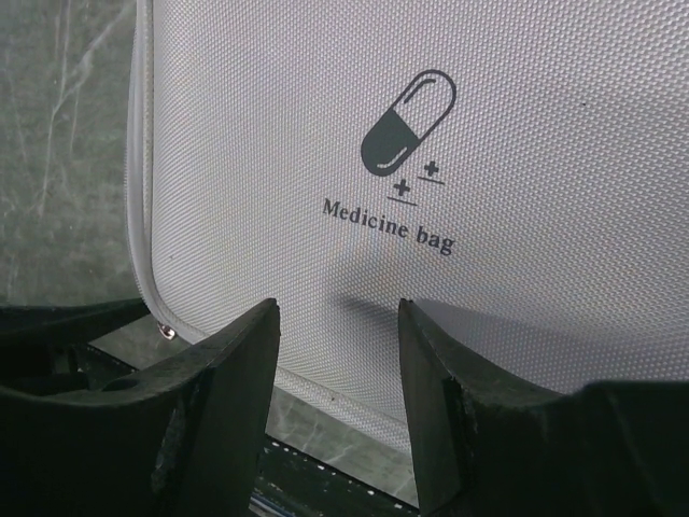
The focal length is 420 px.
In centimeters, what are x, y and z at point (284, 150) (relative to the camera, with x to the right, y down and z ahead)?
(-2.6, -4.0, 16.1)

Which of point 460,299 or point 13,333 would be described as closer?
point 460,299

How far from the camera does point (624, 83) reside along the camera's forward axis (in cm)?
10.7

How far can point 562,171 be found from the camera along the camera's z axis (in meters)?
0.12

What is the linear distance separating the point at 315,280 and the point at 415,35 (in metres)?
0.09

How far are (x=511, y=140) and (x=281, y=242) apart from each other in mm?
94

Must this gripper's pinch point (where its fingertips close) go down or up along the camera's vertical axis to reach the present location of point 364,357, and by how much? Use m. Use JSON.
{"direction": "down", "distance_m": 0.021}

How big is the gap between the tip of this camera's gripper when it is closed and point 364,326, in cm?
1.9

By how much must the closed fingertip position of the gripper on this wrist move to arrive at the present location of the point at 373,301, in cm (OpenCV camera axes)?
(1.3, -0.2, 0.9)

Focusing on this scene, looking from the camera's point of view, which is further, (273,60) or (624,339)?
(273,60)

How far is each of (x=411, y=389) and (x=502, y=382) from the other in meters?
0.04

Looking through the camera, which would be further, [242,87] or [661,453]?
[242,87]

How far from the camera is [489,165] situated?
0.415 ft

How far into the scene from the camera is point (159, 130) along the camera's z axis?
18.9 cm

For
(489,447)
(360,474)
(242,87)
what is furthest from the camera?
(360,474)

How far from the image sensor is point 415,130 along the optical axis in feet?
0.45

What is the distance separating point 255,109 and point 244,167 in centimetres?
2.3

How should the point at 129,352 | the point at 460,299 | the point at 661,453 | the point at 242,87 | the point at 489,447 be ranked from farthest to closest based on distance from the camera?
the point at 129,352, the point at 242,87, the point at 460,299, the point at 489,447, the point at 661,453

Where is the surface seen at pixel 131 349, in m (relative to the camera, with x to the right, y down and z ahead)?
(-0.204, 0.086, 0.389)

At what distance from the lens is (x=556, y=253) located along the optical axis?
0.12 m

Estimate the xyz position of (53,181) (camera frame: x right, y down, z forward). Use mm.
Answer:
(-276, -69, 386)

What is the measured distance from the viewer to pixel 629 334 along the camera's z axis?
0.12 metres

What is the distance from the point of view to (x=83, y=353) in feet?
1.39

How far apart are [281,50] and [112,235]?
286 millimetres

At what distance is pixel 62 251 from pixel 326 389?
35.3 centimetres

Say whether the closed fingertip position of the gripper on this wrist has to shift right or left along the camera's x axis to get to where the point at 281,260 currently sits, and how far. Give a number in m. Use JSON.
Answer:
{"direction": "left", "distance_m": 0.024}

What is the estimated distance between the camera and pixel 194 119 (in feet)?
0.58
